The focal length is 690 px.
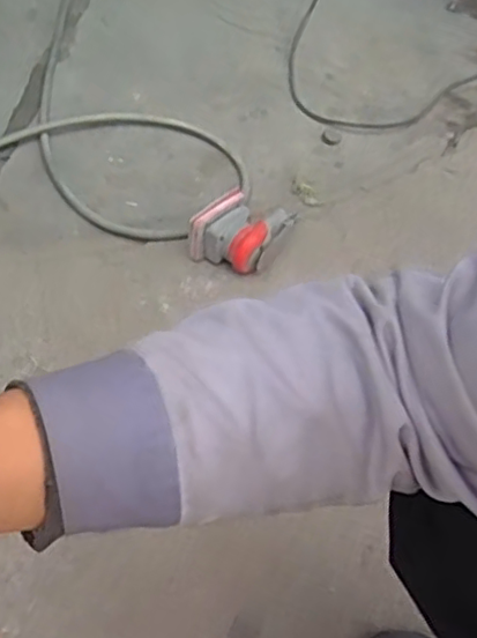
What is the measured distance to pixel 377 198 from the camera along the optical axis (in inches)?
42.91

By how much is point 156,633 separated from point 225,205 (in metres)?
0.543

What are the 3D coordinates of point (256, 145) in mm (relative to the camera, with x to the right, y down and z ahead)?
(26, -285, 1151)

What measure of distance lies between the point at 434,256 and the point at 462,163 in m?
0.214

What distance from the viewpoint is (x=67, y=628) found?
26.53 inches

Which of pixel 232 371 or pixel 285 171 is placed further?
pixel 285 171

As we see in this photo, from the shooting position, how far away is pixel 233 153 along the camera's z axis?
3.763ft

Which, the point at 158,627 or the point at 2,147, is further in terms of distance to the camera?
the point at 2,147

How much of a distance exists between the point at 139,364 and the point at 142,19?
4.033 feet

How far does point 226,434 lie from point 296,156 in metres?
0.908

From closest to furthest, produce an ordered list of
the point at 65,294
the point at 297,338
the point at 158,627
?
the point at 297,338
the point at 158,627
the point at 65,294

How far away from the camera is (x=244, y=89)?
1233mm

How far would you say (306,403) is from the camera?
1.003 ft

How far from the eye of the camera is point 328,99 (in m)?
1.217

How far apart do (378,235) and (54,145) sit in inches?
21.08

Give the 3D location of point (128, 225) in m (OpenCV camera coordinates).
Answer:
(-0.168, -0.141, 1.038)

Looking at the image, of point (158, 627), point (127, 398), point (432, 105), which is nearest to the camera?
point (127, 398)

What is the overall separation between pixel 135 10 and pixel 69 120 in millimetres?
373

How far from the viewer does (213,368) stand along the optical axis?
0.978 ft

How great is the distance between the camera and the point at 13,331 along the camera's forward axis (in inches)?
34.77

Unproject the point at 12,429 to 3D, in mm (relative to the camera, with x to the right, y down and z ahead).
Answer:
(-87, 42, 257)

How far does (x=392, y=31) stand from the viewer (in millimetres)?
1339

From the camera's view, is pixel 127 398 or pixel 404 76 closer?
pixel 127 398
